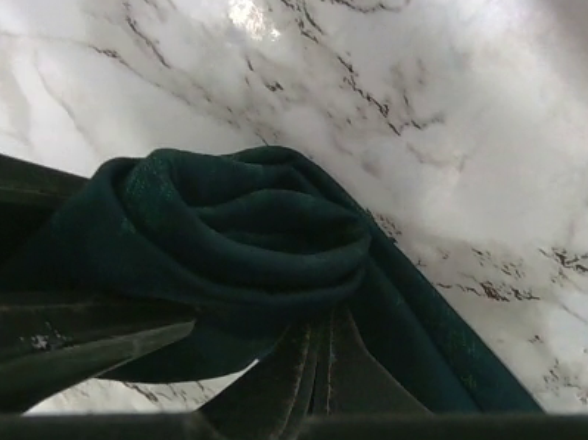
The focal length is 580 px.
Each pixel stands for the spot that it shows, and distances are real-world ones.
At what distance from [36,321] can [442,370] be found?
9.3 cm

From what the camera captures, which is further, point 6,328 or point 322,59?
point 322,59

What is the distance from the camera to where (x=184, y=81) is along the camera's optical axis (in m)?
0.157

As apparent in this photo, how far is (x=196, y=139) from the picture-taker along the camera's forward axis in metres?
0.160

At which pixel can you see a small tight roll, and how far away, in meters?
[242, 228], 0.111 meters

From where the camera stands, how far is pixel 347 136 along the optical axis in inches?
5.56

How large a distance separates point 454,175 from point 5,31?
0.452 feet

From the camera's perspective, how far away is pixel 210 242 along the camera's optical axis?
3.57 inches

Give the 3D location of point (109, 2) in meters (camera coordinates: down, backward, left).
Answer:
(-0.058, -0.161, 0.049)

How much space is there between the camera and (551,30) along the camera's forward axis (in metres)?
0.116

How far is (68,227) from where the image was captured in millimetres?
88

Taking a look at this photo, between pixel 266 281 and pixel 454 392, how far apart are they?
0.210 ft

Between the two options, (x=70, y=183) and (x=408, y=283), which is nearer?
(x=70, y=183)

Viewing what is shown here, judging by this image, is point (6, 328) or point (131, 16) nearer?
point (6, 328)

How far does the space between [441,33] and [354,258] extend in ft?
0.175

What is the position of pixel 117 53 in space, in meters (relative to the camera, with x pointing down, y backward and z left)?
(-0.045, -0.164, 0.048)

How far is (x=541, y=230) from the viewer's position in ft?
0.416

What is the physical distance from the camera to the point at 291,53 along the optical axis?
142mm
